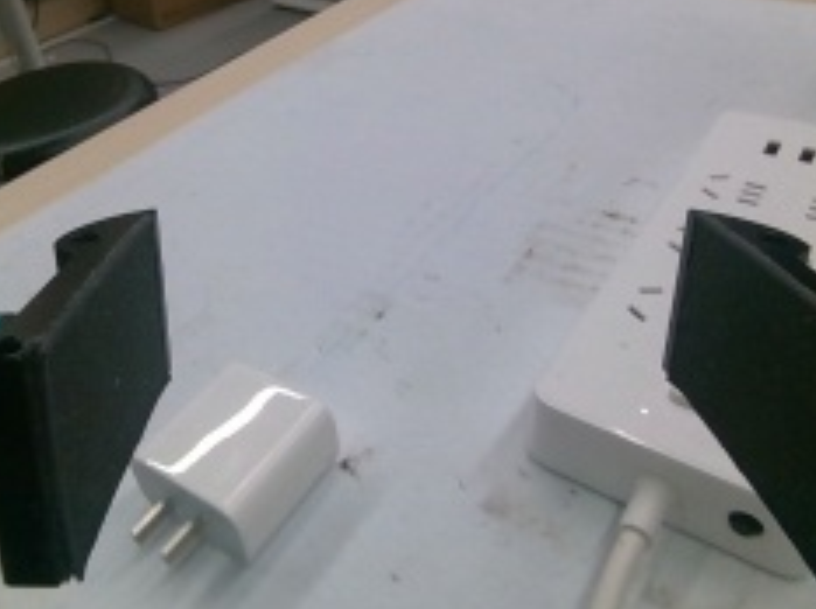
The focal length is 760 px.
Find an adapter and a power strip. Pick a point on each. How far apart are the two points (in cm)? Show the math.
Adapter: at (236, 463), depth ≈ 22.8 cm
Power strip: at (628, 383), depth ≈ 23.4 cm
Gap in the image plane ≈ 12.2 cm
Depth gap = 23.4 − 22.8 = 0.6 cm
Straight-line distance = √(gap in the image plane² + depth gap²) = √(12.2² + 0.6²) = 12.2 cm
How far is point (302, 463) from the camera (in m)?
0.239
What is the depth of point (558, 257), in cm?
33.4
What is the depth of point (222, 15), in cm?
249.2
